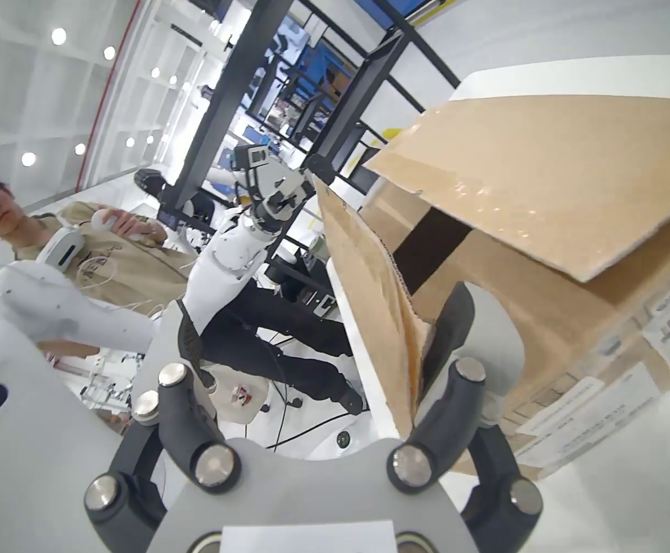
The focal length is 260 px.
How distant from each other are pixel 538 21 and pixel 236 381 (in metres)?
2.64

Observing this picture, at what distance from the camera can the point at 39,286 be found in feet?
1.32

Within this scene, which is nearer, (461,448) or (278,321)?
(461,448)

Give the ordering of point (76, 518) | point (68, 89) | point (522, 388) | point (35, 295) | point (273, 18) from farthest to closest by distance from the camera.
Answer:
point (68, 89) → point (273, 18) → point (35, 295) → point (76, 518) → point (522, 388)

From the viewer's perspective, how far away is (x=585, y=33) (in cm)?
108.6

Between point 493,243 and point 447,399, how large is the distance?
6.11 inches

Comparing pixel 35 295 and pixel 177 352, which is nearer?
pixel 177 352

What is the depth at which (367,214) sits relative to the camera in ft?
1.20

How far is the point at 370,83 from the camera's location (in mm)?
697

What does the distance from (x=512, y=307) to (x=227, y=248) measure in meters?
0.49

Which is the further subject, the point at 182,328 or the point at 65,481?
the point at 65,481

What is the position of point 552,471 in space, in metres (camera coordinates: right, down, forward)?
(0.185, 0.167, 0.216)

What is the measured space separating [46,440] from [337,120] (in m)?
0.97

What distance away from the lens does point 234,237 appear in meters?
0.51

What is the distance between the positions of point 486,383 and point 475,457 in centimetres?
2.3

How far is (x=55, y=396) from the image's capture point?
304mm

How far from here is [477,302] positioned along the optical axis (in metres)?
0.09

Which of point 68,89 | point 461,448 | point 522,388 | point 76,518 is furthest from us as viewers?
point 68,89

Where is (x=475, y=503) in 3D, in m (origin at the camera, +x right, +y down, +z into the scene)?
(0.037, 0.061, 0.069)

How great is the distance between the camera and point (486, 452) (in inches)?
2.95

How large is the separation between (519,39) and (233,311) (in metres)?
2.23

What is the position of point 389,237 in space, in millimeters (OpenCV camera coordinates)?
(64, -44, 317)

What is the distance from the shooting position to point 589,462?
201 mm
